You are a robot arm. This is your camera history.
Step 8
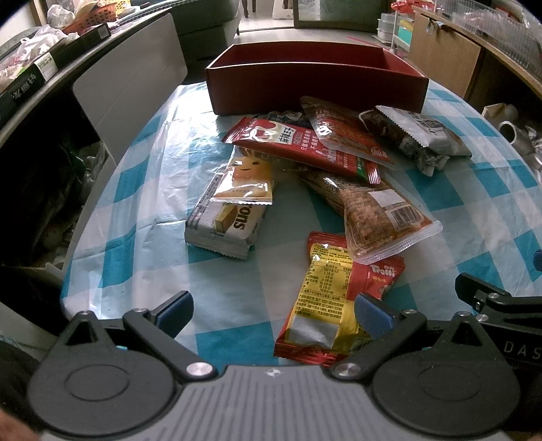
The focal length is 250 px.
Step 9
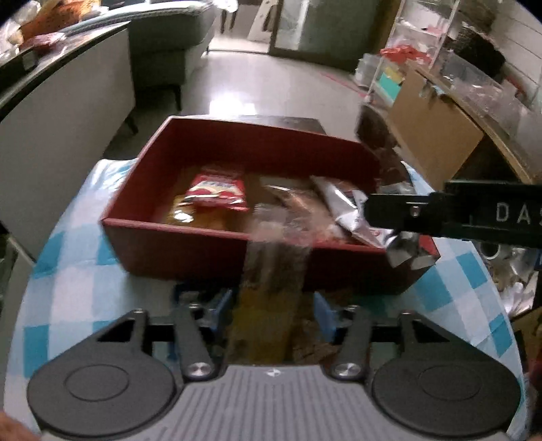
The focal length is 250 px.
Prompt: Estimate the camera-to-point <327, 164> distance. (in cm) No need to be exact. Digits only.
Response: 31

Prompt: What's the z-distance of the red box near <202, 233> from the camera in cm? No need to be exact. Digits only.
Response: 16

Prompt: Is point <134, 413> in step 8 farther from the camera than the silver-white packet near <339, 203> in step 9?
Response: No.

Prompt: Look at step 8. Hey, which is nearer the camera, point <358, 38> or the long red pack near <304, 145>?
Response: long red pack near <304, 145>

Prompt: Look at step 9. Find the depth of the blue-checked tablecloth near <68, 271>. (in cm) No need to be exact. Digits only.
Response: 19

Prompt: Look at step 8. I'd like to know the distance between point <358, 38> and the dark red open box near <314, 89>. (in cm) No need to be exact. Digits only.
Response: 156

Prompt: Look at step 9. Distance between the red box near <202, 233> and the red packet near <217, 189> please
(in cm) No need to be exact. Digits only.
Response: 9

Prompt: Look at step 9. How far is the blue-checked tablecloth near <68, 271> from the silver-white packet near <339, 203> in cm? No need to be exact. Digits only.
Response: 29

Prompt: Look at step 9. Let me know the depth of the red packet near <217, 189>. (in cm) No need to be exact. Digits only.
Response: 24

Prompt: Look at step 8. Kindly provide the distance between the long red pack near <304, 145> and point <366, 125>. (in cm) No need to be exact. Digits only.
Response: 9

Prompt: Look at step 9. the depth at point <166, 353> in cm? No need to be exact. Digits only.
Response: 17

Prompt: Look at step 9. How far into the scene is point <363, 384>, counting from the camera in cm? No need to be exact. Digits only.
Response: 5

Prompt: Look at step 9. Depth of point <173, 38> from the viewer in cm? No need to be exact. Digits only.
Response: 56

